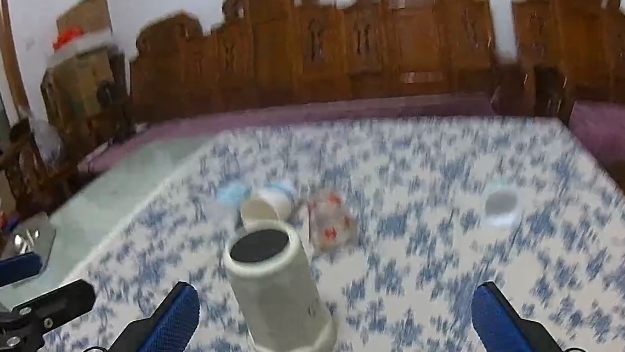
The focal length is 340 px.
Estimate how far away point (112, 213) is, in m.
0.68
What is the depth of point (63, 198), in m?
1.56
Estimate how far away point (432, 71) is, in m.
1.39
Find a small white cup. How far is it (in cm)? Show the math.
Pixel: (271, 202)
Endpoints: (240, 208), (295, 199)
Apparent size = sqrt((295 - 240)**2 + (208 - 199)**2) = 56 px
Physical size ~ 8.9 cm
Depth = focal length * physical size / apparent size = 340 * 8.9 / 56 = 54.0 cm
